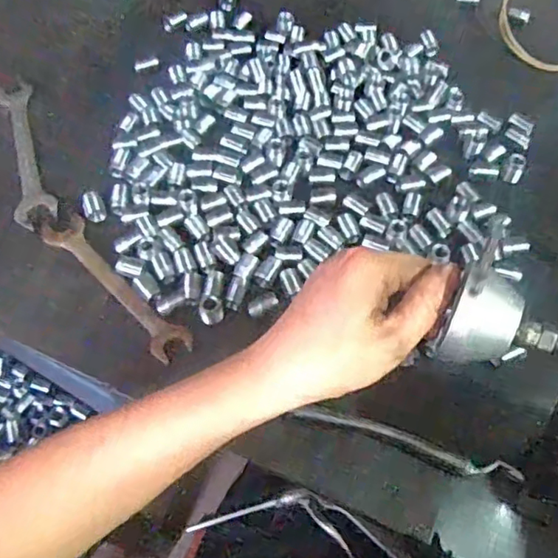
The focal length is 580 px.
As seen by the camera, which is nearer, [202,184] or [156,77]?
[202,184]

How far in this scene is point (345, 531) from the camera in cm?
51.1

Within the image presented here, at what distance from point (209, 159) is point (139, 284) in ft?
0.466

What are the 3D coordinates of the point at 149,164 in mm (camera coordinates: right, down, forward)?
(-120, -105, 536)

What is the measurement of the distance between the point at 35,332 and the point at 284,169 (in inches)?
17.21

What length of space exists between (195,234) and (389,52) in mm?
289

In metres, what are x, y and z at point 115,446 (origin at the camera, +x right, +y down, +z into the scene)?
(-0.084, 0.086, 0.300)

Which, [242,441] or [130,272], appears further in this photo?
[242,441]

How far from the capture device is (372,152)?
545mm

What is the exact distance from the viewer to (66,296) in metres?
0.790

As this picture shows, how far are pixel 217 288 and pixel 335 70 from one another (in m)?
0.269

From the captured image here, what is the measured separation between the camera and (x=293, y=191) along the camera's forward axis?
523 mm

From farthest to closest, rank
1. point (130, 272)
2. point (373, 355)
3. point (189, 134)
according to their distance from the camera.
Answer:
point (189, 134)
point (130, 272)
point (373, 355)

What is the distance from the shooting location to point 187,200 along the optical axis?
1.690 feet

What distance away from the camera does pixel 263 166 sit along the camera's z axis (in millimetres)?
537

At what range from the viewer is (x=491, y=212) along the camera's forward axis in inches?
20.05

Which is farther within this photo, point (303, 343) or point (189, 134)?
point (189, 134)

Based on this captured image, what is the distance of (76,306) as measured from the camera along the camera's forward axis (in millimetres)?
796

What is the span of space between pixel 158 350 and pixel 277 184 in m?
0.183

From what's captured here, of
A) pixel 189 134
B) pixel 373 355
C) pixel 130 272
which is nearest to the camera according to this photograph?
pixel 373 355

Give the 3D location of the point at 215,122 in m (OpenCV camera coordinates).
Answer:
(-0.061, -0.152, 0.564)

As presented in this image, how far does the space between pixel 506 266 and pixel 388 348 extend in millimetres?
251

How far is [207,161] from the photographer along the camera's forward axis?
54.0 cm
